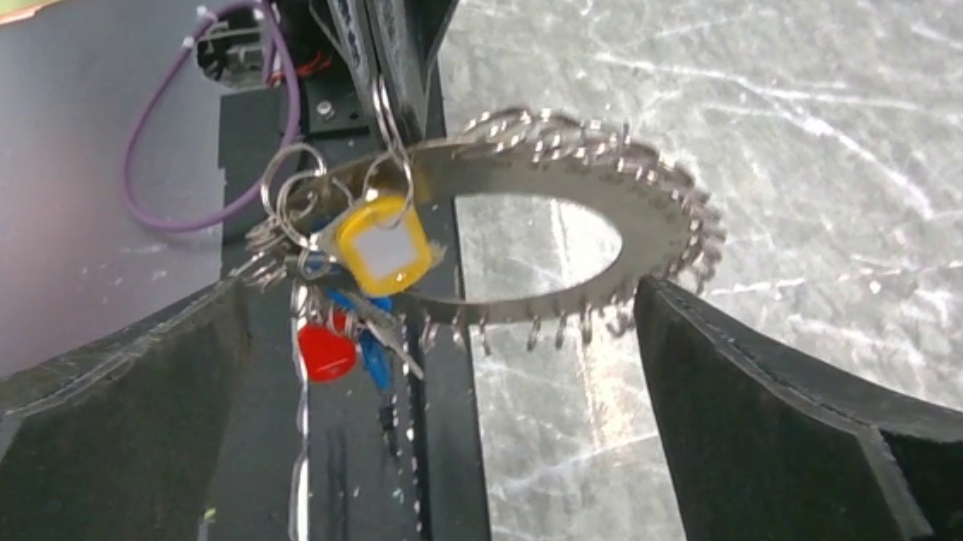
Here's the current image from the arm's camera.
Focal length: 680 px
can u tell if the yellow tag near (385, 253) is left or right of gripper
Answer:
left
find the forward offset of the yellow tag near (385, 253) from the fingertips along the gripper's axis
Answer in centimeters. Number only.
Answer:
1.8
